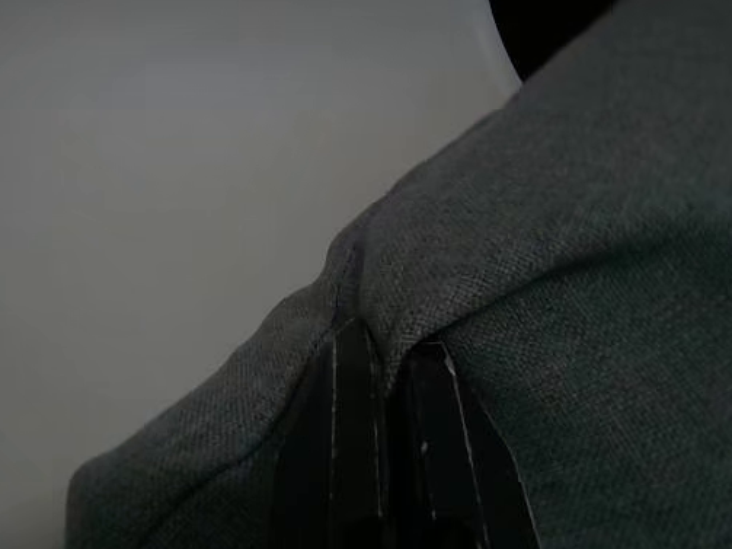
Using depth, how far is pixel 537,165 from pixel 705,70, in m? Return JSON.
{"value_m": 0.078}
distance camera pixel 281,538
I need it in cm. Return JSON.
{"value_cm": 6.2}
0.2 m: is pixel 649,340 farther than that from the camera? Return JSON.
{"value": false}
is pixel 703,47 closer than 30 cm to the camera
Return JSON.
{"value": true}
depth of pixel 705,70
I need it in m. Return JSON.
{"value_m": 0.158}
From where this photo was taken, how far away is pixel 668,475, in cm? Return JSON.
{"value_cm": 9.1}
